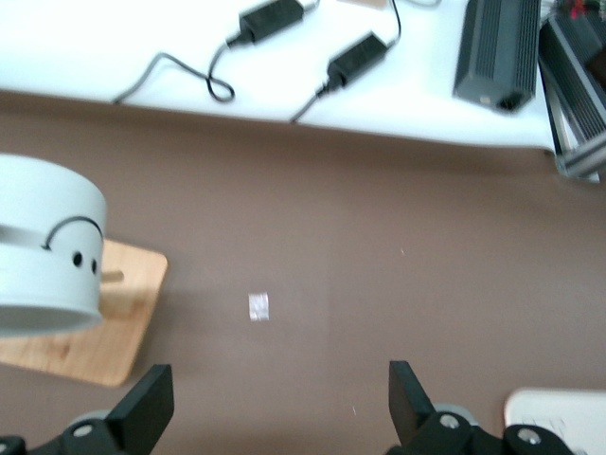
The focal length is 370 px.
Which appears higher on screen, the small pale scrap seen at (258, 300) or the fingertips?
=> The small pale scrap seen at (258, 300).
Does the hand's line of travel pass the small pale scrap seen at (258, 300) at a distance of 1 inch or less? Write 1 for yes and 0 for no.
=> 0
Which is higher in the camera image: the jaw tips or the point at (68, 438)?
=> The jaw tips.
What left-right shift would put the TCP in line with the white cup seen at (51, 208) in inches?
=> 5.1 inches left.
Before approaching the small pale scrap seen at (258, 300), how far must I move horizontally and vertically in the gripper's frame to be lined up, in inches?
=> 2.1 inches left, 2.1 inches down.
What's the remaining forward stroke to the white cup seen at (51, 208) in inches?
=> 1.7 inches.
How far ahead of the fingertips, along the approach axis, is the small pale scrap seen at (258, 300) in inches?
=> 12.0 inches.
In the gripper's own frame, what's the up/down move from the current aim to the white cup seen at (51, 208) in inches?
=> 2.8 inches up.
